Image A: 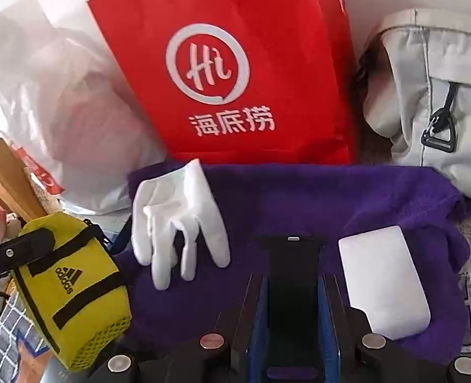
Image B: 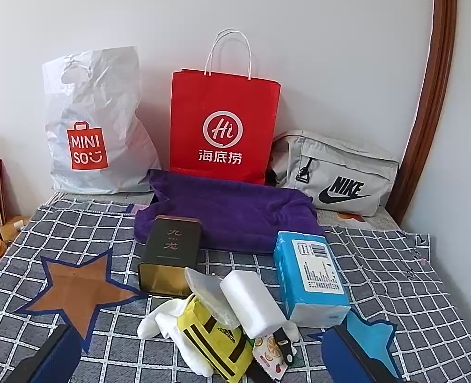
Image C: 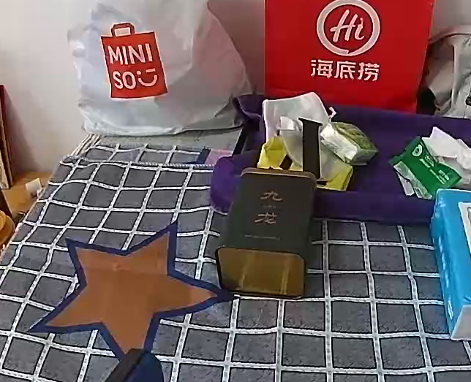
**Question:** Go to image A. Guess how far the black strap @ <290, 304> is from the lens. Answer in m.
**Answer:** Approximately 0.109 m

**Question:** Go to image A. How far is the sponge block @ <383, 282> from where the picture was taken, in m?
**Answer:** Approximately 0.178 m

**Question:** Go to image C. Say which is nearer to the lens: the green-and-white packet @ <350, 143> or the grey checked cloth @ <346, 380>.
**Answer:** The grey checked cloth

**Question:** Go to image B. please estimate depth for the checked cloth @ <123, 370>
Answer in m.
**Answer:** Approximately 0.270 m

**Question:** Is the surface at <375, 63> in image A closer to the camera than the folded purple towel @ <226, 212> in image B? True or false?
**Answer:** True

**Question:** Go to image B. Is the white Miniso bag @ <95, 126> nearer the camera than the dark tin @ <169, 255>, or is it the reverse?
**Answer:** The dark tin

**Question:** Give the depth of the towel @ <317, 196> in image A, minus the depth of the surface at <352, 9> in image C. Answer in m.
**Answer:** -0.259 m

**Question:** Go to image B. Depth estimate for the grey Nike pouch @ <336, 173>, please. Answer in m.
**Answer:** Approximately 0.674 m

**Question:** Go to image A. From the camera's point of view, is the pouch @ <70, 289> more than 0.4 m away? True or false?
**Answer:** False

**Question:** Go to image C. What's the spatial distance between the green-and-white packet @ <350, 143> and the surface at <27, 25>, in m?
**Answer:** Approximately 0.647 m

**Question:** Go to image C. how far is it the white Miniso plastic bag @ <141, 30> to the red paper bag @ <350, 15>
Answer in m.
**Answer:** Approximately 0.271 m

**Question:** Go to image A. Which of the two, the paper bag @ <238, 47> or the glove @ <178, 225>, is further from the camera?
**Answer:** The glove

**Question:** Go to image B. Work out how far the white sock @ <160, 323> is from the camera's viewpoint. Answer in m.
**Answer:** Approximately 0.318 m

